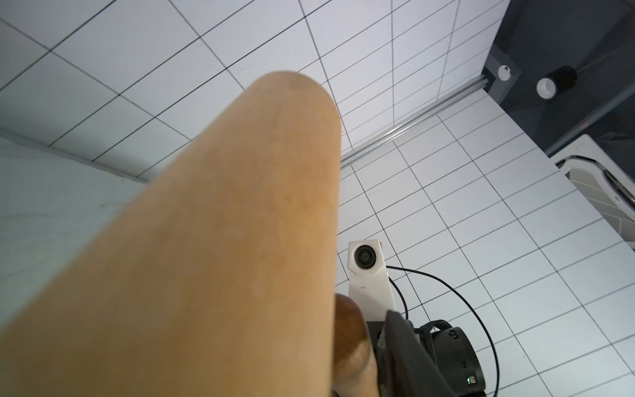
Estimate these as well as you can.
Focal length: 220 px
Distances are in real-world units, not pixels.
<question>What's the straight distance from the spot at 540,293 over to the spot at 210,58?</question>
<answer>967 mm</answer>
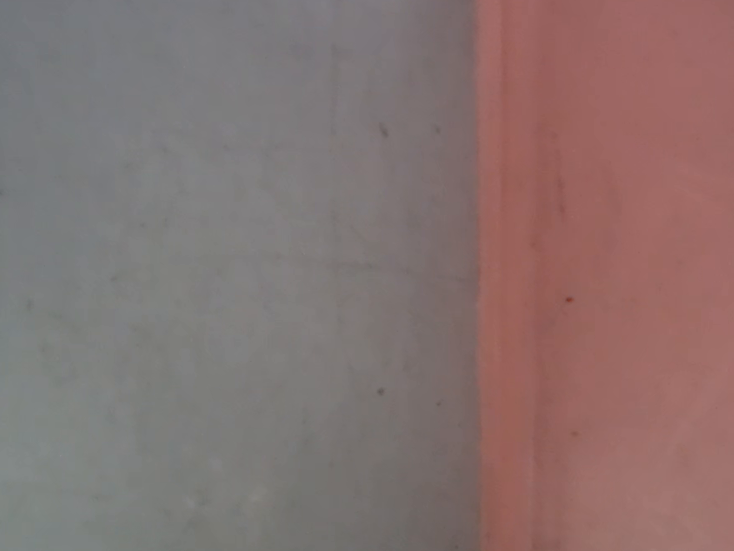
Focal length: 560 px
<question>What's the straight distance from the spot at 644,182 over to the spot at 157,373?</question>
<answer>78 mm</answer>
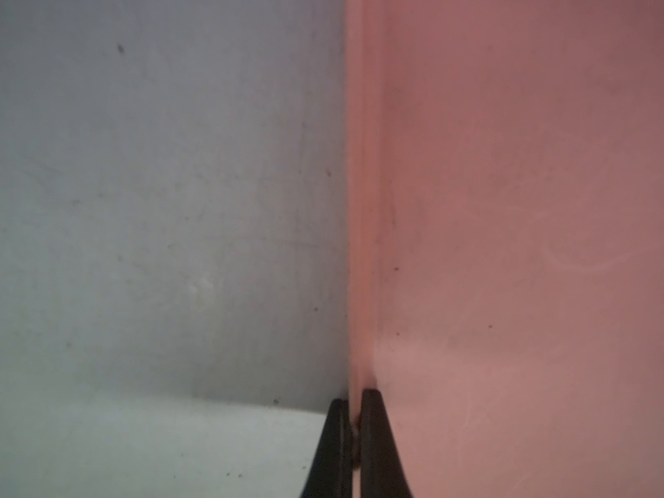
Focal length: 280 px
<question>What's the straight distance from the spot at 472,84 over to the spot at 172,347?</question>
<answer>100 mm</answer>
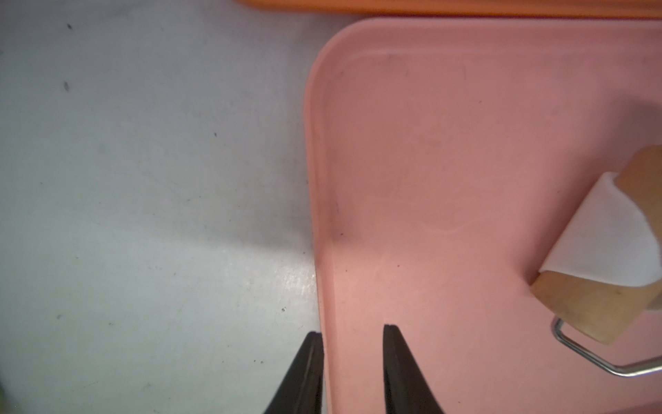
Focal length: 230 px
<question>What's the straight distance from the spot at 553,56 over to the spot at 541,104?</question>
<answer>22 mm</answer>
